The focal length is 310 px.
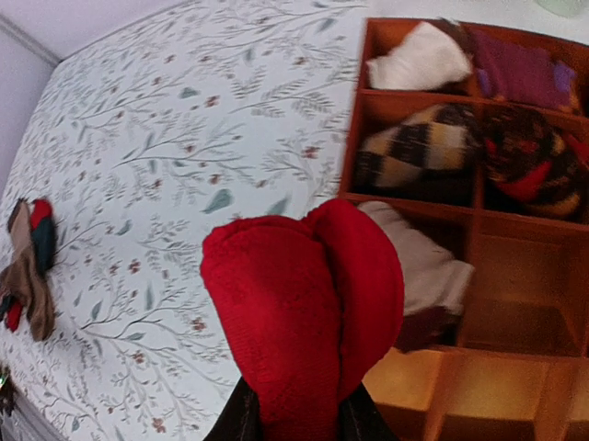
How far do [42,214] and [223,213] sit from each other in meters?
0.349

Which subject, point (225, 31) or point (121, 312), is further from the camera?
point (225, 31)

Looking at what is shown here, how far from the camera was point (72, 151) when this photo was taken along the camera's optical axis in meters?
0.417

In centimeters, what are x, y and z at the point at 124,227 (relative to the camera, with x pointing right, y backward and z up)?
(-19.5, -32.2, -1.0)

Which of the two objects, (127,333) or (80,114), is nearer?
(127,333)

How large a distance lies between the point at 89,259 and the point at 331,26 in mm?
400

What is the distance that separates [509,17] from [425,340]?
0.283 m

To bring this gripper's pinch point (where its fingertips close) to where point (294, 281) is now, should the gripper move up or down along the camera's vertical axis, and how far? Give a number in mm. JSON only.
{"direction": "up", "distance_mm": 38}

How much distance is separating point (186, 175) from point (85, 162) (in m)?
0.220

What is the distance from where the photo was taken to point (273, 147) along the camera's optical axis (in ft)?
0.927

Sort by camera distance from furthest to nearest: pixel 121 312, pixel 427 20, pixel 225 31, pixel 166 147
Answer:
pixel 225 31 > pixel 166 147 > pixel 121 312 > pixel 427 20

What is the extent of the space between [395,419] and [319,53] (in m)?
0.340

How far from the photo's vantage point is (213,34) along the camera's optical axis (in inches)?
14.58

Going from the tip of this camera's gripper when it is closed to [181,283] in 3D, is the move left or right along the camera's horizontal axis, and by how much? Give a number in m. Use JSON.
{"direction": "left", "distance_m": 0.108}

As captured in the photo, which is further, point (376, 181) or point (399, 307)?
point (376, 181)

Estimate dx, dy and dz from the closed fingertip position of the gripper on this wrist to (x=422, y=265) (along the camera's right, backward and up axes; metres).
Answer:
(0.071, -0.075, 0.025)

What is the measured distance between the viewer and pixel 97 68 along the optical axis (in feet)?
1.562

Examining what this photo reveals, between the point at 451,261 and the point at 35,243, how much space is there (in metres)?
0.539

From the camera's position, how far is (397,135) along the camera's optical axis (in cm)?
19.3

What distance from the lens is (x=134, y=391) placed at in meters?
0.263

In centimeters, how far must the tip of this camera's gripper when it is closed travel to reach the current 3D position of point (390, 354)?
13.5

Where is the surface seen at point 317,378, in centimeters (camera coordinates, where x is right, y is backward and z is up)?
(0.5, -6.5, -3.6)

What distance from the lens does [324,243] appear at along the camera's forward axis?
0.082m

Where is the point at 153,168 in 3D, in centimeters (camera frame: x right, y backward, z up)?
(-16.2, -33.0, 5.7)

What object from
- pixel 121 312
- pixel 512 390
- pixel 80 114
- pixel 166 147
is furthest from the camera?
pixel 80 114

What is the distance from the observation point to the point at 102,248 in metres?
0.327

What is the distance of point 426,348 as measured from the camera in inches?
5.99
